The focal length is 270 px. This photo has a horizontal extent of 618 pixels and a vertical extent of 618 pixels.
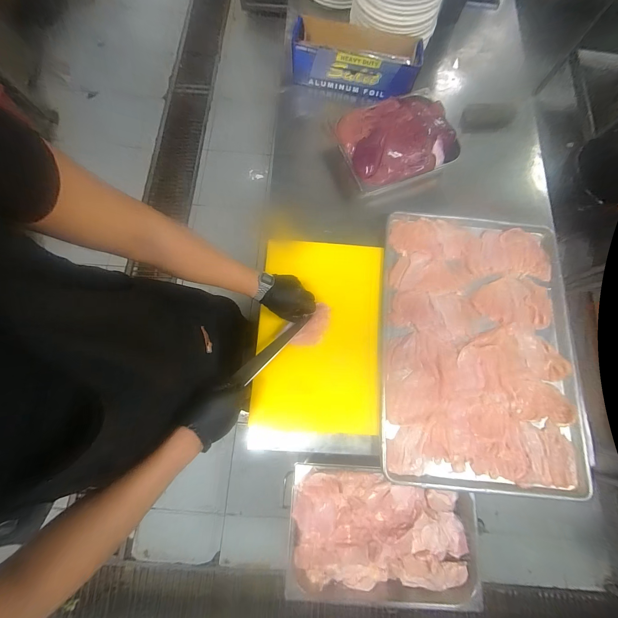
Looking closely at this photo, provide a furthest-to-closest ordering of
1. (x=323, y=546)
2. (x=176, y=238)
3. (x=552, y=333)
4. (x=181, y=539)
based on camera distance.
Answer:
(x=181, y=539), (x=323, y=546), (x=552, y=333), (x=176, y=238)

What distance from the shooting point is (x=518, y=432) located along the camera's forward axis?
1.997ft

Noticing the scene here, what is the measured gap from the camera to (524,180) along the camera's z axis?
792 mm

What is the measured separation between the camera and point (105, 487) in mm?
382

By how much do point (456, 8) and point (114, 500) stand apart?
172.5 centimetres

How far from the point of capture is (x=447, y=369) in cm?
63.2

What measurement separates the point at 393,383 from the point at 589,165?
2175 mm

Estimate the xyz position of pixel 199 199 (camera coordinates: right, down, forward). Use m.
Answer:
(-0.681, -0.681, 1.668)

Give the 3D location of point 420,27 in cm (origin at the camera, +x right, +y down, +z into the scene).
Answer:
(33.0, -83.1, 79.1)

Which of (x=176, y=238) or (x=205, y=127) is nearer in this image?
(x=176, y=238)

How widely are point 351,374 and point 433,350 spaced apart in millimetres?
212

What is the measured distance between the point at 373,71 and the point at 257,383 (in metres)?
0.91

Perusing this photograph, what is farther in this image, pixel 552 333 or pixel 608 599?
pixel 608 599

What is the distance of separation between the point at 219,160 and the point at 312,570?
201.0 cm

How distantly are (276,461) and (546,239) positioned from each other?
1.31m

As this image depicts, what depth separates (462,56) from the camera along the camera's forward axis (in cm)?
93.5

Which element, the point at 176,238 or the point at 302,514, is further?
the point at 302,514

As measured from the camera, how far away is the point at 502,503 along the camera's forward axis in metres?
1.35

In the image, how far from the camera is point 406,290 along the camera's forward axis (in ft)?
2.26

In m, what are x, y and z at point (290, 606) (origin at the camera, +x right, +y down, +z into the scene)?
(-0.088, 1.404, 1.263)

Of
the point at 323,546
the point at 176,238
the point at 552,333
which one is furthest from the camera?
the point at 323,546

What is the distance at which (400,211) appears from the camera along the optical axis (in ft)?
2.40

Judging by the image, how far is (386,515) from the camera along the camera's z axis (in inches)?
30.72
